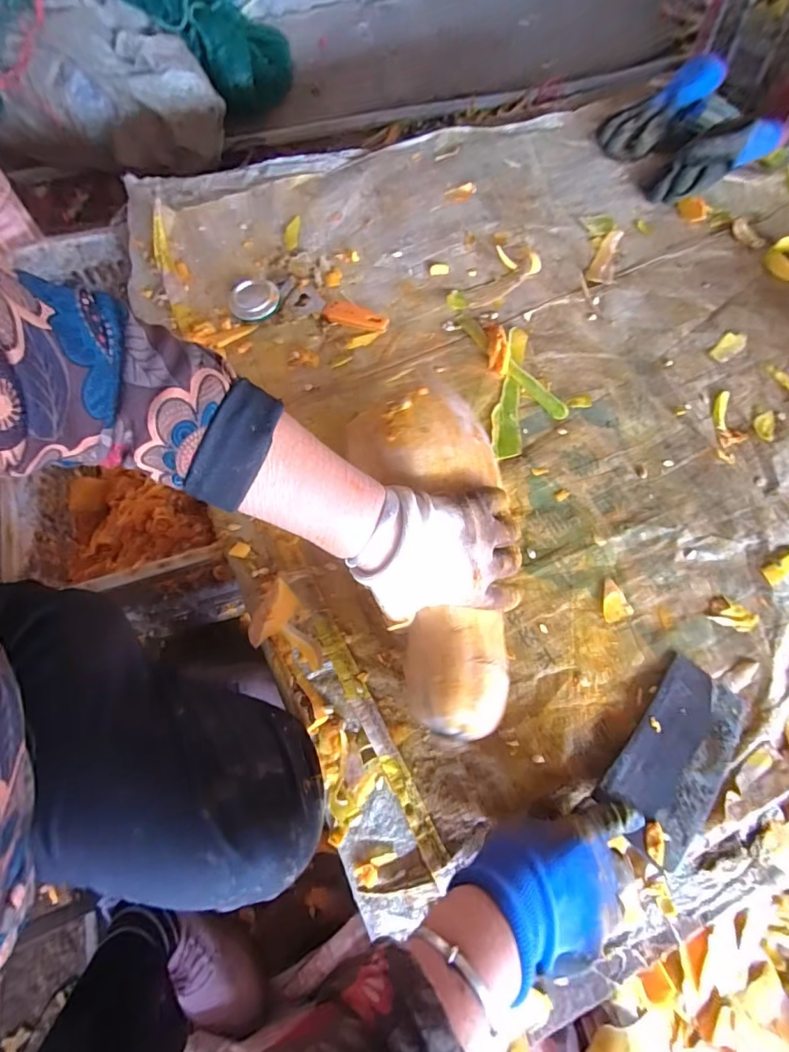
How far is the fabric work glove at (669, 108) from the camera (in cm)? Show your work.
Edges: (604, 154), (726, 66)
True span ≈ 23.2 cm
Span in pixels = √((726 - 604)² + (154 - 66)²) = 150 px
Focal length ≈ 480 px
Distance = focal length × true span / span in pixels = 480 × 23.2 / 150 = 74.2 cm
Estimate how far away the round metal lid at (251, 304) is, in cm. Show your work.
Edges: (229, 301), (280, 301)
True span ≈ 6.4 cm
Span in pixels = 280 - 229 = 51 px
Distance = focal length × true span / span in pixels = 480 × 6.4 / 51 = 60.2 cm
